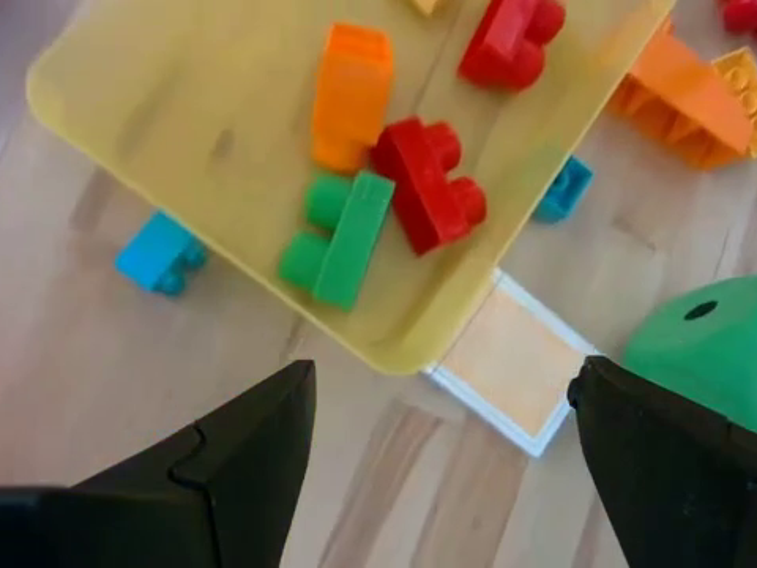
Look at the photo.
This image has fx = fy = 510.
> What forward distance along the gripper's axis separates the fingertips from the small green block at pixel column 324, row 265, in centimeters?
Around 12.7 centimeters.
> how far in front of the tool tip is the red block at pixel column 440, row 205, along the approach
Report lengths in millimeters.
Around 148 millimeters.
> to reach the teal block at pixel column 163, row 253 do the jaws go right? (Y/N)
N.
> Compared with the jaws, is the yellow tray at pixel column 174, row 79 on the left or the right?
Left.
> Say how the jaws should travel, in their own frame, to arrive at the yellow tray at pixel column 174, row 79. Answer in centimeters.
12.4 centimeters left, 6.7 centimeters up, 18.2 centimeters forward.
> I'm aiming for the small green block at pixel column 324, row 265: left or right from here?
Left.
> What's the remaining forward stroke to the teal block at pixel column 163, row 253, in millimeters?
Around 114 millimeters.
